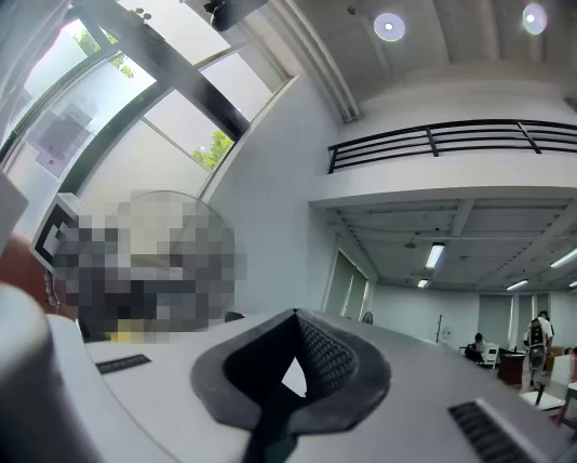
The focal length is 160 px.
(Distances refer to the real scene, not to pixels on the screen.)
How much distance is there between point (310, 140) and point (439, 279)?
5518 mm

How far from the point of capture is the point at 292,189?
2.008 m

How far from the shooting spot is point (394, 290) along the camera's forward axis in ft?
16.951

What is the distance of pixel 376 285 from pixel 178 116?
711.3cm

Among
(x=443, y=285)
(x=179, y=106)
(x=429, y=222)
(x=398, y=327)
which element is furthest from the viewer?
(x=398, y=327)

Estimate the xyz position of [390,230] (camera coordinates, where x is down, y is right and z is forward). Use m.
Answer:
(-0.006, 1.878, 2.687)

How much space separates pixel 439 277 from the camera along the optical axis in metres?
3.729

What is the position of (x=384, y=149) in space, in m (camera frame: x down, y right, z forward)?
(-1.205, 1.391, 2.019)

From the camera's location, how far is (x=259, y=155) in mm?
1610

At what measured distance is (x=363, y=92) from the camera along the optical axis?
260.8cm

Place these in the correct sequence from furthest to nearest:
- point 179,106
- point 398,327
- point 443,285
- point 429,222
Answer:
point 398,327
point 443,285
point 429,222
point 179,106

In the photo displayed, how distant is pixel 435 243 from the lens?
196.9cm

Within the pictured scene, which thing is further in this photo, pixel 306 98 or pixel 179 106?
pixel 306 98

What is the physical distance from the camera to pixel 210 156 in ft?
5.030

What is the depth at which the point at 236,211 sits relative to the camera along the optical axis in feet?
4.678

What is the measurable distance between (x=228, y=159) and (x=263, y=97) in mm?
1290

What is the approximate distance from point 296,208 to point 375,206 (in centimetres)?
122.1

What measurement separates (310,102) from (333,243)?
2553 millimetres

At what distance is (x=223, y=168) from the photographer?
139.5 cm

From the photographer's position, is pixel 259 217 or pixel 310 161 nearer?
pixel 259 217

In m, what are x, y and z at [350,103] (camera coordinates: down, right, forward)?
(-2.685, 1.261, 2.739)

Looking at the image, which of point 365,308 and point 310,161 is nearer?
point 310,161

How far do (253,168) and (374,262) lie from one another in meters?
4.368
